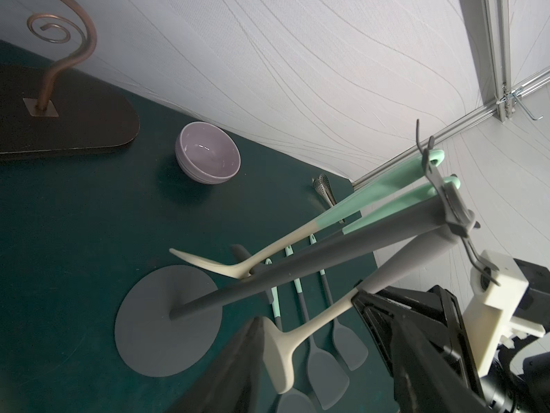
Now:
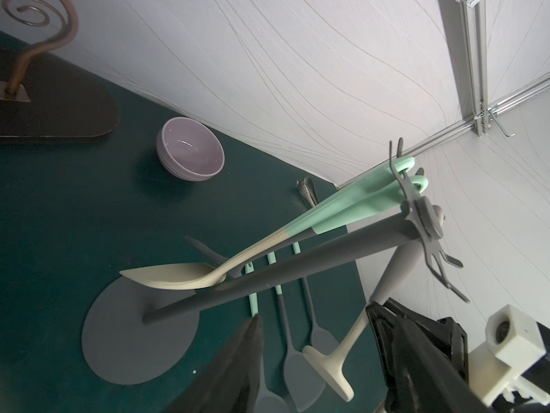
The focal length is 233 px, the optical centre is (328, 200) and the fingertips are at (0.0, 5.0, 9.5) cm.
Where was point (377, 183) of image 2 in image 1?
[402, 175]
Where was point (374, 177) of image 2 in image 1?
[398, 170]
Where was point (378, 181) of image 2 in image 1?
[402, 174]
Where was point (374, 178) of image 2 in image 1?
[398, 171]
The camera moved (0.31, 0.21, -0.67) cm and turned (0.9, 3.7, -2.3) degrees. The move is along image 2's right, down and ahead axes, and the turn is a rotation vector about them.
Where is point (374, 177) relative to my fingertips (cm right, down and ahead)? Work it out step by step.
Same point in image 1: (398, 170)
Lens distortion: small
Without the rotation = (398, 170) rotated by (-0.9, -3.7, 2.3) degrees = (383, 177)
Parallax in x = 383 - 374 = 9 px, too small to triangulate
Depth by eye: about 14.9 cm
Right of the camera = (x - centre x) * depth / focal length = (374 - 328) * 14.9 / 233 = 2.9 cm
Down from the camera = (y - centre y) * depth / focal length = (177 - 200) * 14.9 / 233 = -1.5 cm
Offset = (right, down, depth) - fingertips = (2.9, -1.5, 14.9) - (0.0, 5.0, 9.5) = (2.9, -6.5, 5.4) cm
Is that point where the fingertips would close? no
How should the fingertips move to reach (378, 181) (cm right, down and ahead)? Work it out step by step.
Same point in image 1: (402, 174)
Lens distortion: small
Without the rotation = (402, 174) rotated by (-0.9, -3.7, 2.3) degrees = (387, 181)
Parallax in x = 387 - 378 = 9 px, too small to triangulate
Depth by eye: about 15.0 cm
Right of the camera = (x - centre x) * depth / focal length = (378 - 328) * 15.0 / 233 = 3.2 cm
Down from the camera = (y - centre y) * depth / focal length = (181 - 200) * 15.0 / 233 = -1.2 cm
Offset = (right, down, depth) - fingertips = (3.2, -1.2, 15.0) - (0.0, 5.0, 9.5) = (3.2, -6.2, 5.5) cm
Is that point where the fingertips would close? no
